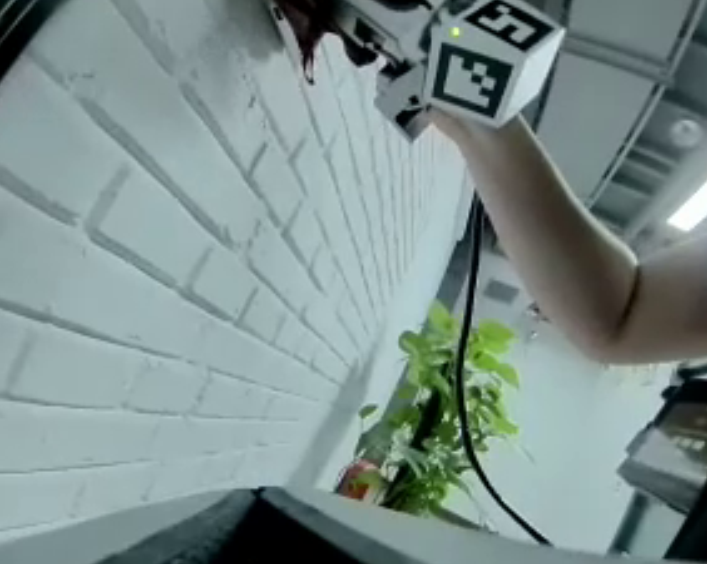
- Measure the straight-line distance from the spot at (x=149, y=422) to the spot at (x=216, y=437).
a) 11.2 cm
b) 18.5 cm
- b) 18.5 cm
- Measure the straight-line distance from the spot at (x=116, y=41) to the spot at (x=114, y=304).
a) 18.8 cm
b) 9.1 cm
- a) 18.8 cm
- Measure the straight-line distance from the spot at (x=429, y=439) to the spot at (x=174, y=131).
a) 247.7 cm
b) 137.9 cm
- b) 137.9 cm
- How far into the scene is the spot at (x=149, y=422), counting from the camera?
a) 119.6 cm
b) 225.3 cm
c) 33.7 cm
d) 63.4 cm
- c) 33.7 cm
